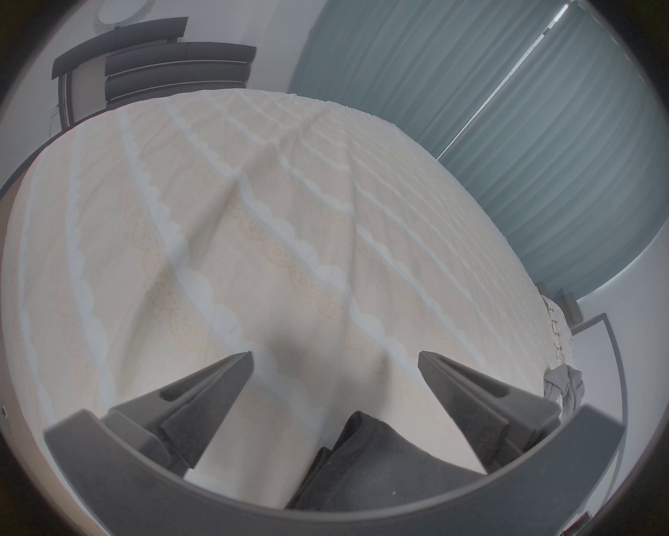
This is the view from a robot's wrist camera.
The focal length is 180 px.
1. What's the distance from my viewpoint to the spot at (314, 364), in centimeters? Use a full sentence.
The spot at (314, 364) appears at a camera distance of 10.2 centimeters.
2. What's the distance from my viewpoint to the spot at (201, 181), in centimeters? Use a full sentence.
The spot at (201, 181) appears at a camera distance of 12.9 centimeters.
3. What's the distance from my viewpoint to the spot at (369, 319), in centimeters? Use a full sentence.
The spot at (369, 319) appears at a camera distance of 13.8 centimeters.
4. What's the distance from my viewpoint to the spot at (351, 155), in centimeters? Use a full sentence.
The spot at (351, 155) appears at a camera distance of 28.1 centimeters.
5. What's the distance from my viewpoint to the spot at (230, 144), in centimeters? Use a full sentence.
The spot at (230, 144) appears at a camera distance of 17.4 centimeters.
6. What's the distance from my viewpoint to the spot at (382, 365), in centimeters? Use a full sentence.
The spot at (382, 365) appears at a camera distance of 12.3 centimeters.
